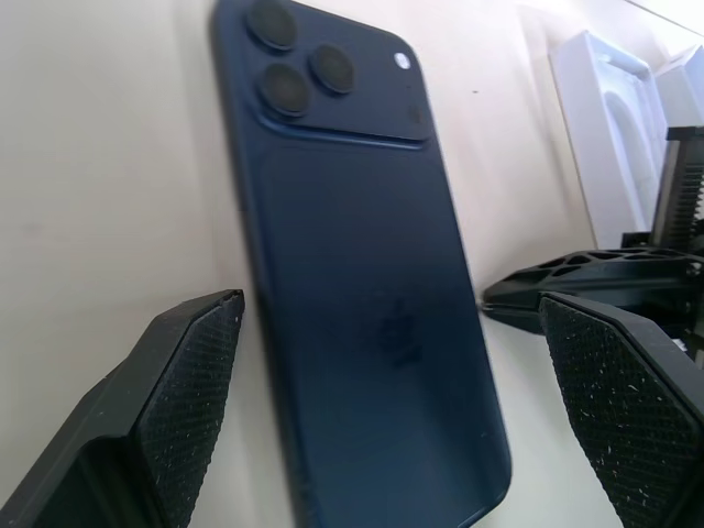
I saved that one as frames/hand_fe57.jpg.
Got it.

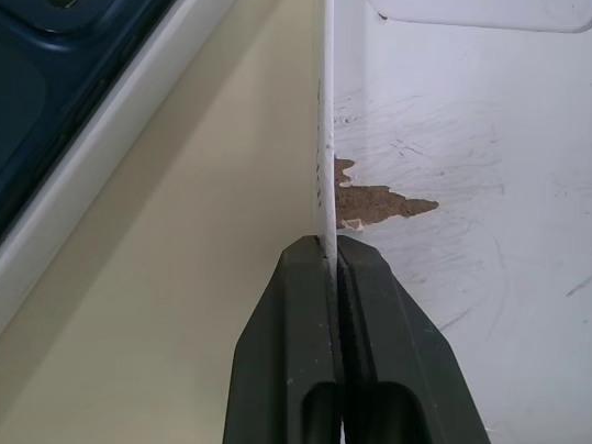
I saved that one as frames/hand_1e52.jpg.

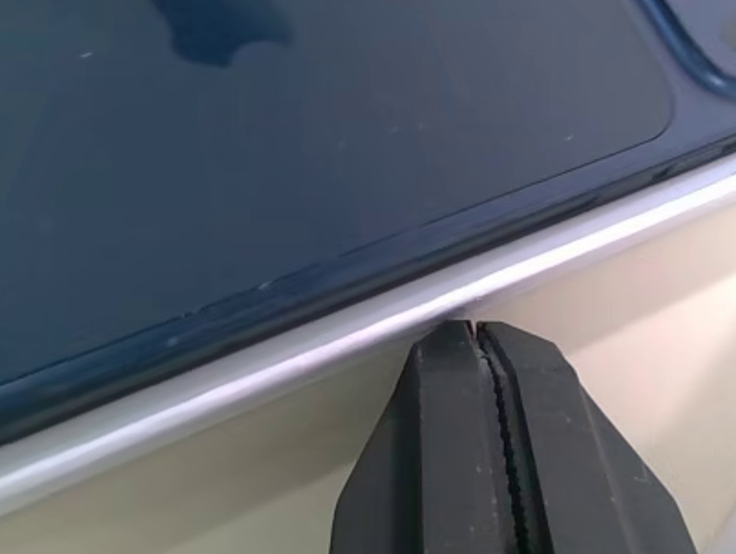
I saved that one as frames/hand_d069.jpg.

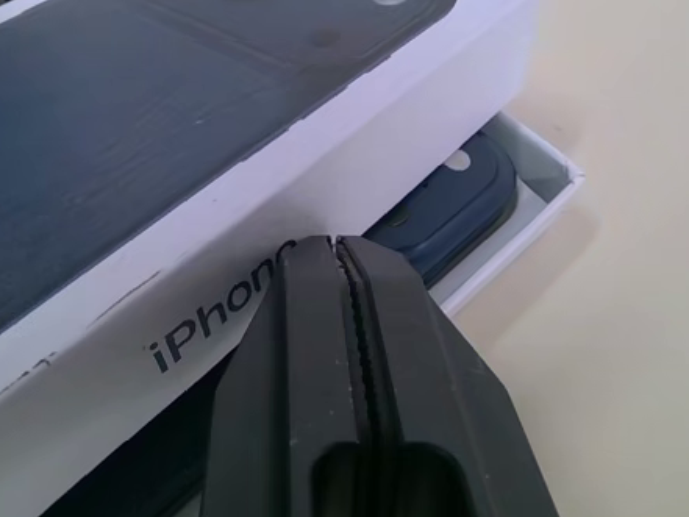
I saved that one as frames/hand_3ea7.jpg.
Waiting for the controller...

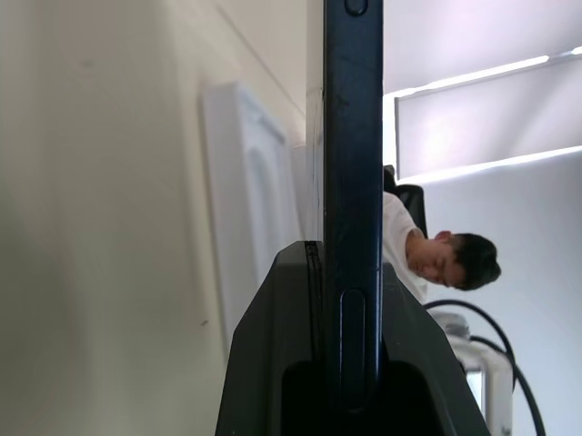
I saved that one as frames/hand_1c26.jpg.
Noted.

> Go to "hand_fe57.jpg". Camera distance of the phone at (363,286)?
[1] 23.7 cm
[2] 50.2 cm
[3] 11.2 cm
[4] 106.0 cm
[3] 11.2 cm
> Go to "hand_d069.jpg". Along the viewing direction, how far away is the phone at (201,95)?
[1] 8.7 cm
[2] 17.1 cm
[1] 8.7 cm
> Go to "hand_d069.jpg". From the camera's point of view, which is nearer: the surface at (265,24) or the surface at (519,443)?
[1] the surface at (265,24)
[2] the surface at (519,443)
[2] the surface at (519,443)
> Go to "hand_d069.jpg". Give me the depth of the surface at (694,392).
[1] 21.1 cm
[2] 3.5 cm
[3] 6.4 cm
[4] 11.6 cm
[4] 11.6 cm
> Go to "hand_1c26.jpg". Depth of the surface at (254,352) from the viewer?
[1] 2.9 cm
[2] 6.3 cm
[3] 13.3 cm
[2] 6.3 cm
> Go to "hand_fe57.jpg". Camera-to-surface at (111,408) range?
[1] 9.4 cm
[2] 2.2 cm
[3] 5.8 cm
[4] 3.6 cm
[3] 5.8 cm
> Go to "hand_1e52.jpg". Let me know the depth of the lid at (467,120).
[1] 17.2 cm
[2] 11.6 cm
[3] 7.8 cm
[2] 11.6 cm
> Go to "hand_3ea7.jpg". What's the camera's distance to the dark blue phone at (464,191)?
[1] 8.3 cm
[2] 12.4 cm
[2] 12.4 cm
